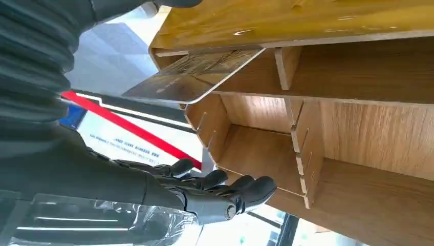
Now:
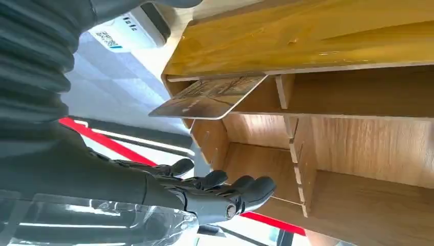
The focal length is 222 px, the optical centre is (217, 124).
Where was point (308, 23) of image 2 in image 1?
out of view
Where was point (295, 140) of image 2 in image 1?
[297, 127]
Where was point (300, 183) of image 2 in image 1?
[302, 174]
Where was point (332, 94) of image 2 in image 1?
[346, 72]
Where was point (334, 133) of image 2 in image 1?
[346, 119]
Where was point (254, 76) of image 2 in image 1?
[249, 49]
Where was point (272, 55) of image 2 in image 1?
[272, 22]
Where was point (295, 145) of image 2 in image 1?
[297, 133]
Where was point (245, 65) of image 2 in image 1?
[240, 36]
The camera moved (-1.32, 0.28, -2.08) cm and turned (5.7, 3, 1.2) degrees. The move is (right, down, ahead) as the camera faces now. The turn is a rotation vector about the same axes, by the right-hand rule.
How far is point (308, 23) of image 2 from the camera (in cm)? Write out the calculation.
Match in image 1: out of view, so can't triangulate
Depth ≈ 13.0 cm
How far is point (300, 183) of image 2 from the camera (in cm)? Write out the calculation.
Match in image 1: (302, 174)
Lens distortion: small
Without the rotation = (302, 174) rotated by (-5.7, -3, -1.2) degrees = (292, 195)
Parallax in y = 195 − 183 = 12 px
Pixels from centre = 195 − 124 = 71 px
Depth = (focal length × move down − pixels from centre × move ahead) ÷ parallax = (222 × 0.28 − 71 × (-2.08)) ÷ 12 = (62.16 − (-147.68)) ÷ 12 = 209.84 ÷ 12 = 17.5 cm
